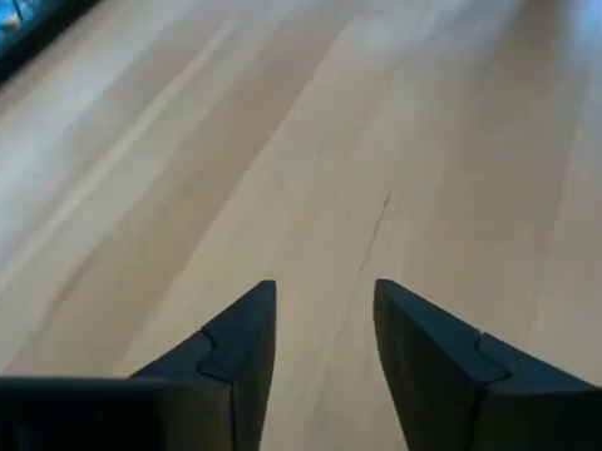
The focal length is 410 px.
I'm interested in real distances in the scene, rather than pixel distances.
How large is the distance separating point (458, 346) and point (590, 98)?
0.658 feet

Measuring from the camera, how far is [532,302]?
157 mm

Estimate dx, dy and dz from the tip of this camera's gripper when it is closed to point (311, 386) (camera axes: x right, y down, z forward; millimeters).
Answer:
(0, 40, 42)

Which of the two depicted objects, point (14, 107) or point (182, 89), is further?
point (14, 107)

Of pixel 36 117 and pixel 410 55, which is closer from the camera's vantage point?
pixel 410 55

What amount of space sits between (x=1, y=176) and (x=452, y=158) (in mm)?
271

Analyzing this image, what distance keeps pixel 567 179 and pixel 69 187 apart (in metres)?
0.260

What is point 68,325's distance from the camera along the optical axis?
0.594 ft

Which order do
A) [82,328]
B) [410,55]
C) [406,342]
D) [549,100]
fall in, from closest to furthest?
[406,342] < [82,328] < [549,100] < [410,55]

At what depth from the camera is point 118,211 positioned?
21.7 cm

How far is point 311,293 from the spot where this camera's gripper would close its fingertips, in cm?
6.3

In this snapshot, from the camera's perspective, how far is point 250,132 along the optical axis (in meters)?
0.235

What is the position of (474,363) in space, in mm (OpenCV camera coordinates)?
(27, 21, 64)

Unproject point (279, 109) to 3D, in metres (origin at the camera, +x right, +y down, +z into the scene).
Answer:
(-0.013, -0.069, 0.242)

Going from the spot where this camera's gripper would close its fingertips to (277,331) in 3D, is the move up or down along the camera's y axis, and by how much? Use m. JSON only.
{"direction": "down", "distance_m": 0.023}

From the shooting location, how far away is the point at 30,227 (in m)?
0.220

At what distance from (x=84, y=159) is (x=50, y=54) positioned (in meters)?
0.153

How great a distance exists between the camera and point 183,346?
66 mm

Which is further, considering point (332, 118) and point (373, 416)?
point (332, 118)

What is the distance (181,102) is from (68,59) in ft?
0.448

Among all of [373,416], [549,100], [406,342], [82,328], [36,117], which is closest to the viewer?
[406,342]

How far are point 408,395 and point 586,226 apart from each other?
14.4 cm

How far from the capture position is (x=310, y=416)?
14.6 cm

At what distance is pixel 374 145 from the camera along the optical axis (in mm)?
214

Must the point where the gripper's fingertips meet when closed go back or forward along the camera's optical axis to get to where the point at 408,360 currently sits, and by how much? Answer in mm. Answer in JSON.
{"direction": "back", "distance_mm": 40}

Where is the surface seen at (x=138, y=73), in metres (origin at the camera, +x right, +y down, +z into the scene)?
(-0.119, -0.111, 0.290)

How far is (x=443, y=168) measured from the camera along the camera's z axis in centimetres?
19.9
